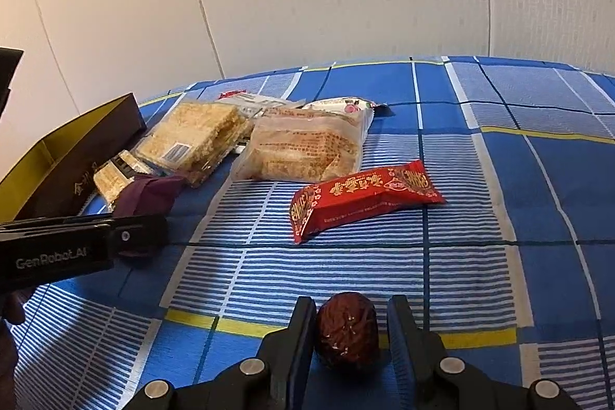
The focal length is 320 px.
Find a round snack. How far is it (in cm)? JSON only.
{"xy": [347, 328], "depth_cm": 10.8}
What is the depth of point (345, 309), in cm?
11.4
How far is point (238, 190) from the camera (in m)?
0.203
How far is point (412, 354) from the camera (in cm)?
8.5
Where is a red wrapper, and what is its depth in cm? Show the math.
Pixel: (376, 191)
Endpoints: (290, 218), (430, 179)
Apparent span = sqrt((430 - 290)^2 + (218 - 179)^2) = 145 px
Physical span: about 8.1 cm
Distance = focal length * physical span / apparent span = 320 * 8.1 / 145 = 17.9 cm
